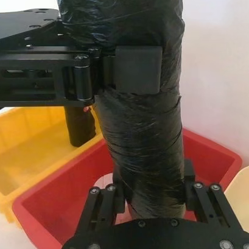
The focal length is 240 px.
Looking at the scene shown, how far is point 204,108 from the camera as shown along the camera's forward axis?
353 mm

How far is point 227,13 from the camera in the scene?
0.895 feet

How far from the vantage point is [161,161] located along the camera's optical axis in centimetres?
13.3

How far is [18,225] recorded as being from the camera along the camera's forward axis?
0.34 meters

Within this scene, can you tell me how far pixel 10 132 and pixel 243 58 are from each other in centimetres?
39.5

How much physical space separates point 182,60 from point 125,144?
253 millimetres

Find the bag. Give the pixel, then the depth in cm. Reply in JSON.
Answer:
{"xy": [142, 134], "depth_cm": 12.1}

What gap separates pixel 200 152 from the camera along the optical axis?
0.36 meters

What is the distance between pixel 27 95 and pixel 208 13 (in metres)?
0.27

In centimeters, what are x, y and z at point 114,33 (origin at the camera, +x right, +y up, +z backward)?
(-0.4, 3.5, -9.2)

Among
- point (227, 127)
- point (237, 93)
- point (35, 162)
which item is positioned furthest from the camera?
point (35, 162)

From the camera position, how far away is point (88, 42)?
9.8 cm

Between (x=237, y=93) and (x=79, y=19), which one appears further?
(x=237, y=93)

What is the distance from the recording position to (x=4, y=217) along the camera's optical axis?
348 millimetres

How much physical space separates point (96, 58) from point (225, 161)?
0.980 feet

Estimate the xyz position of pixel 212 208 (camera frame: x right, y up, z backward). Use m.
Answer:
(0.049, -0.046, -0.131)

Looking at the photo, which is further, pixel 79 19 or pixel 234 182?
pixel 234 182

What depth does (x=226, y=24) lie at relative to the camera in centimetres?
28.0
